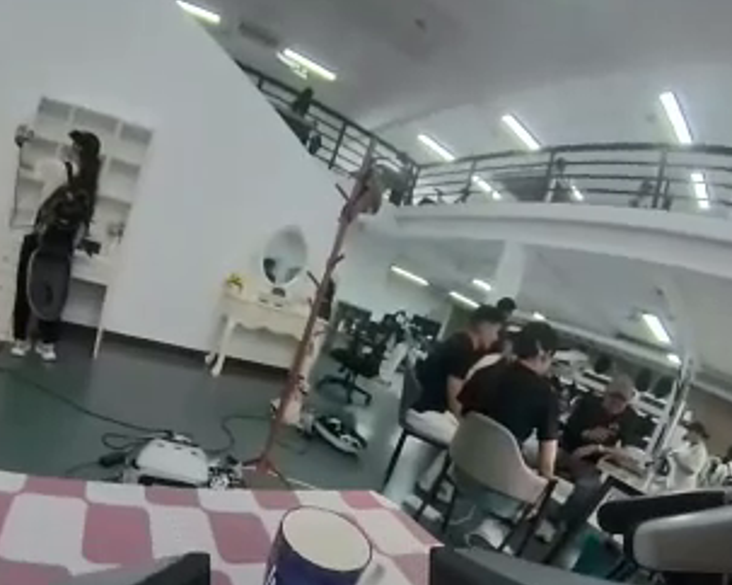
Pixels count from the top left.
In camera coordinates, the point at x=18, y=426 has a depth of 1.18 m.
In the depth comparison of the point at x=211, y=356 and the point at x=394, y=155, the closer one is the point at x=211, y=356.
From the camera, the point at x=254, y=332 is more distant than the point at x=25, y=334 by 1.73 m.
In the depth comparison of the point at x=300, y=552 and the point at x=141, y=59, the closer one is the point at x=300, y=552.
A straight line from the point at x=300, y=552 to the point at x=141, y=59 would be 3.81 m long.
